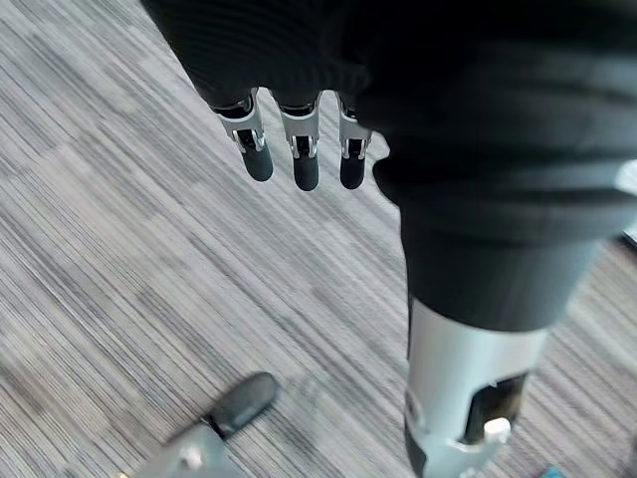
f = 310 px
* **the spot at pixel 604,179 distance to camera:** 53 mm
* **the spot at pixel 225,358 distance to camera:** 564 mm
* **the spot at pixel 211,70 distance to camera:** 80 mm
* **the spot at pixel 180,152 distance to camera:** 658 mm
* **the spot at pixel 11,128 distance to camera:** 644 mm
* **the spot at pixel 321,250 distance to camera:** 630 mm
